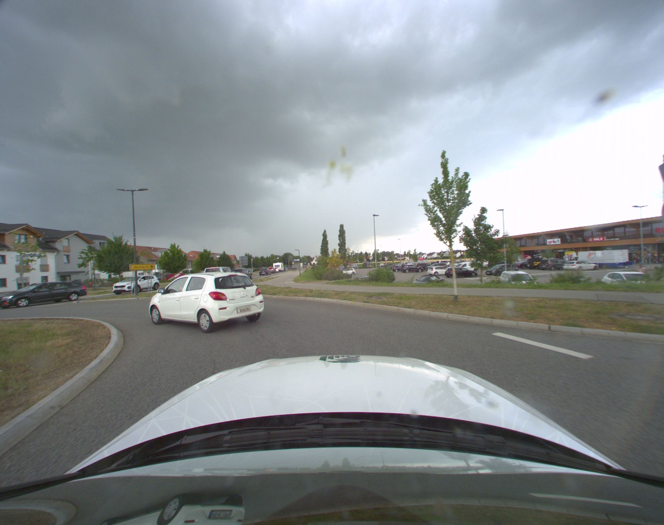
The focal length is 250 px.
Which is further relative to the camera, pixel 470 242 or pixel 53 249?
pixel 53 249

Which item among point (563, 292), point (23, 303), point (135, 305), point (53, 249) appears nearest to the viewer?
point (563, 292)

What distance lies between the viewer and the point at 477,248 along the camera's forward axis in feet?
54.1

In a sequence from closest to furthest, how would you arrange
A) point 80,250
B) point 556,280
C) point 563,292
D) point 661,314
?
point 661,314
point 563,292
point 556,280
point 80,250

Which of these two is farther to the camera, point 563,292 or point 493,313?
point 563,292

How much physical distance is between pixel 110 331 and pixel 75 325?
260 centimetres

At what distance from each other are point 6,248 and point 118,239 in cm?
1401

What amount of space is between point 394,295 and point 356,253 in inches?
756

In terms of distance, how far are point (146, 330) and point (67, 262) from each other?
49.8m

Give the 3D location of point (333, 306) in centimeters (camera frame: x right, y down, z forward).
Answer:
(-11, 171, 942)

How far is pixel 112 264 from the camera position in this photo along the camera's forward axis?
30.0 metres

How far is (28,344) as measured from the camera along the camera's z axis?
17.6ft

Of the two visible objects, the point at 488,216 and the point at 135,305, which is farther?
the point at 488,216

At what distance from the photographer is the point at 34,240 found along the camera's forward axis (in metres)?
34.7

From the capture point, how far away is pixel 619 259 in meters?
37.1

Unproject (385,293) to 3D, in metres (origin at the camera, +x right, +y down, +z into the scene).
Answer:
(2.38, 1.53, 12.07)

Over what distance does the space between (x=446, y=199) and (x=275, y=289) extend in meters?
13.0

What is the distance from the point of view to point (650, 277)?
13381mm

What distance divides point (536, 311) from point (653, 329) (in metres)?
2.13

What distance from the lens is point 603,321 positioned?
5.61 m

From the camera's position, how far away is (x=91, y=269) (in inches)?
1428

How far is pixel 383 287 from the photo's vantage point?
50.1ft

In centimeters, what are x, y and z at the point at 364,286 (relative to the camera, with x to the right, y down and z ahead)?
(185, 168, 1683)
